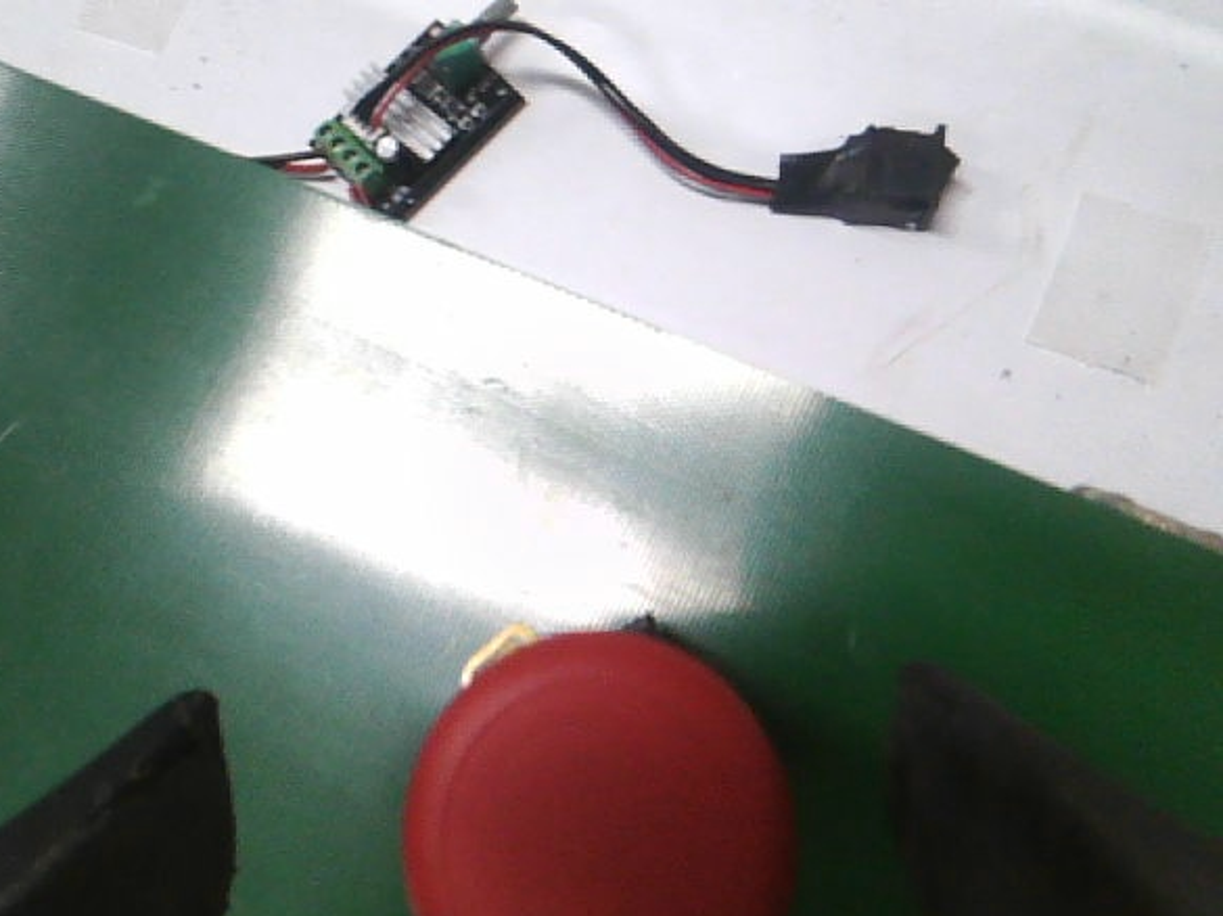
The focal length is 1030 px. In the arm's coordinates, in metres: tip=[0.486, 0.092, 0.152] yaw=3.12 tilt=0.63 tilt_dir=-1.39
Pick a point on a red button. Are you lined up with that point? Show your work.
Red button: pixel (603, 837)
Going straight down, the gripper lands at: (579, 759)
Error right in the picture ≈ 0.003 m
Error up in the picture ≈ -0.008 m
Picture right, in the arm's axes = (cos(yaw), sin(yaw)) = (cos(3.12), sin(3.12)) = (-1.000, 0.022)
Picture up, in the arm's axes = (-sin(yaw), cos(yaw)) = (-0.022, -1.000)
Move = error right × picture right + error up × picture up = 0.003 × (-1.000, 0.022) + (-0.008) × (-0.022, -1.000) = (-0.003, 0.008) m
Target = tip + move = (0.486, 0.092) + (-0.003, 0.008) = (0.483, 0.100) m
Length of the move = √((-0.003)² + 0.008²) = 0.009 m
Lined up (within 0.02 m)? 0.009 < 0.02, so yes
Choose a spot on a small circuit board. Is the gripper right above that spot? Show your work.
Small circuit board: pixel (398, 157)
Going straight down, the gripper lands at: (579, 759)
Error right in the picture ≈ -0.056 m
Error up in the picture ≈ 0.149 m
Picture right, in the arm's axes = (cos(yaw), sin(yaw)) = (cos(3.12), sin(3.12)) = (-1.000, 0.022)
Picture up, in the arm's axes = (-sin(yaw), cos(yaw)) = (-0.022, -1.000)
Move = error right × picture right + error up × picture up = -0.056 × (-1.000, 0.022) + 0.149 × (-0.022, -1.000) = (0.053, -0.150) m
Target = tip + move = (0.486, 0.092) + (0.053, -0.150) = (0.539, -0.058) m
Length of the move = √(0.053² + (-0.150)²) = 0.159 m
Lined up (within 0.02 m)? 0.159 ≥ 0.02, so no
